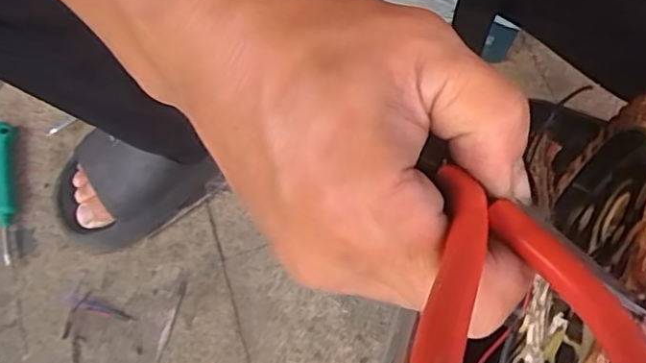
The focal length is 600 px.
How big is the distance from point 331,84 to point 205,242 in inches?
18.81

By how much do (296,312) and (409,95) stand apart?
0.453m

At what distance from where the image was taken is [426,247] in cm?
14.3

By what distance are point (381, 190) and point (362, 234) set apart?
0.037 feet

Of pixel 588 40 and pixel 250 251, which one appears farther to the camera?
pixel 250 251

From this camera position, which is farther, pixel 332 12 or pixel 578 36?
pixel 578 36

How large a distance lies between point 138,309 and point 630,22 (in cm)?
47.7

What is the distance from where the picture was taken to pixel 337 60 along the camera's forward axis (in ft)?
0.496

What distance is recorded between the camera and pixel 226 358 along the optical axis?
56.8 cm

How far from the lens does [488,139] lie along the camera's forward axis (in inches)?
6.14

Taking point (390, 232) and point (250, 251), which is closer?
point (390, 232)

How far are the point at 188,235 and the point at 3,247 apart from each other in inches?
7.03

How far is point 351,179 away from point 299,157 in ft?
0.048

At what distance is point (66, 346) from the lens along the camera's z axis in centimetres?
56.3

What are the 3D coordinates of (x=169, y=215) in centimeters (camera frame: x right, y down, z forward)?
(-15.4, 3.4, 60.5)

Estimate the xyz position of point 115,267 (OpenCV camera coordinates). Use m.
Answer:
(-0.203, 0.084, 0.592)

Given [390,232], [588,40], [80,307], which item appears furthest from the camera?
[80,307]

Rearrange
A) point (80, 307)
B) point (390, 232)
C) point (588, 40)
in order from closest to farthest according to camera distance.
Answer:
1. point (390, 232)
2. point (588, 40)
3. point (80, 307)

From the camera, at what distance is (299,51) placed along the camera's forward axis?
0.503 feet

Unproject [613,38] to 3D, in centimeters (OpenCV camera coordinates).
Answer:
(18.4, -9.0, 38.1)

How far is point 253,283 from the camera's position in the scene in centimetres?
59.1

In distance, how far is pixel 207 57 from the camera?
0.163m

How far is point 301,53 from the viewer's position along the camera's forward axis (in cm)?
15.3
